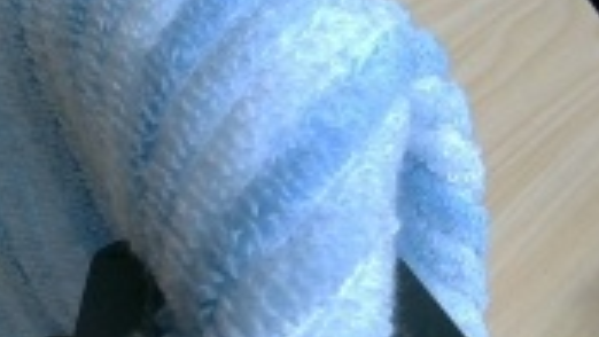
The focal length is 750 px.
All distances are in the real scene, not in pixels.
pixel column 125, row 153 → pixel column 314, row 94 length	2.3 centimeters
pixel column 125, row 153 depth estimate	8.9 centimeters
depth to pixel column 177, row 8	9.2 centimeters
